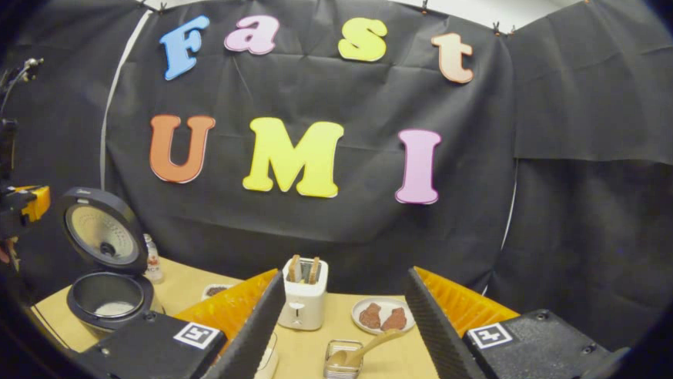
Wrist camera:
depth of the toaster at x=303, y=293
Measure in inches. About 22.0 inches.
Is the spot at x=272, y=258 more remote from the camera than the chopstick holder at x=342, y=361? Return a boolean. True
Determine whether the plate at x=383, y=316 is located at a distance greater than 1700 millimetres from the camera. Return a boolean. False
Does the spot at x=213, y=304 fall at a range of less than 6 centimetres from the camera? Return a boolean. False
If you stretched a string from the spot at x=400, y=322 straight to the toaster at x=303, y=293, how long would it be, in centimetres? About 31.5 centimetres.
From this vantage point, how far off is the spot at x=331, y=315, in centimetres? About 67.2 centimetres.
